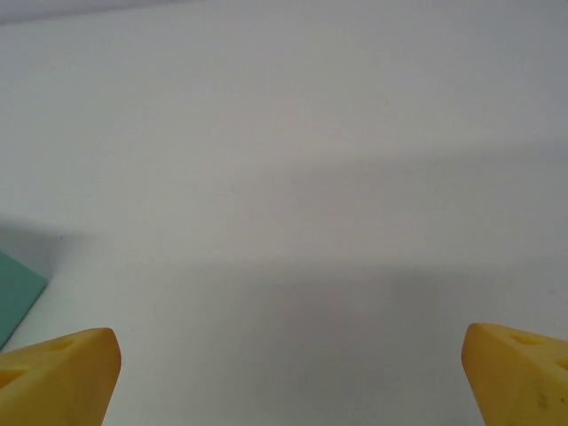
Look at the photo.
From the lens, pixel (280,178) is about 9.0 inches away.
Relative to the camera, pixel (542,406) sits at a depth of 2.6 inches.
Subtracting the depth of pixel (295,364) from that of pixel (398,200) gives 1.9 inches.
Measured from the camera, pixel (514,93) is 10.0 inches away.
Taking depth into account, pixel (514,93) and pixel (398,200) are 5.4 inches apart.
The distance from the camera to pixel (280,40) is 13.0 inches.
The distance between the lens and pixel (289,100) is 10.8 inches.
